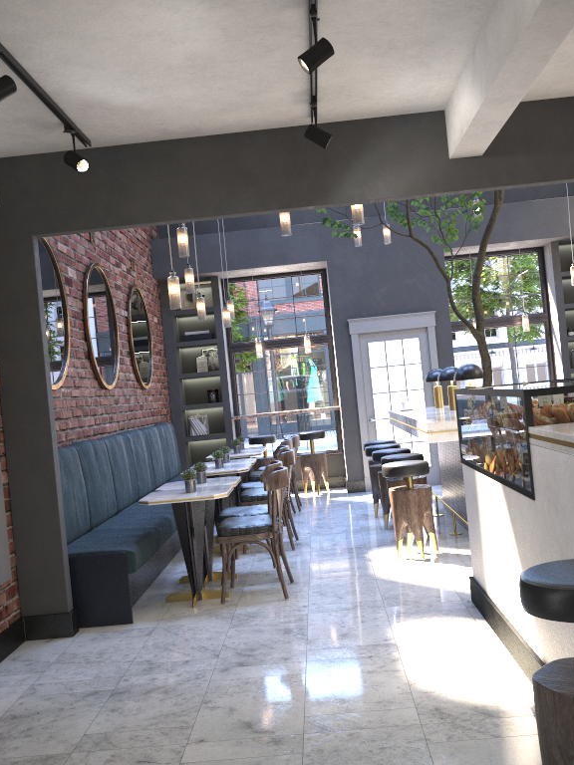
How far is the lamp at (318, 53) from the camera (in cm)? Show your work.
Edge pixels: (301, 67), (330, 43)
Real span ≈ 15.9 cm
Span in the image = √((330 - 301)² + (67 - 43)²) = 38 px
Focal length ≈ 880 px
Distance = focal length × real span / span in the image = 880 × 15.9 / 38 = 368.2 cm
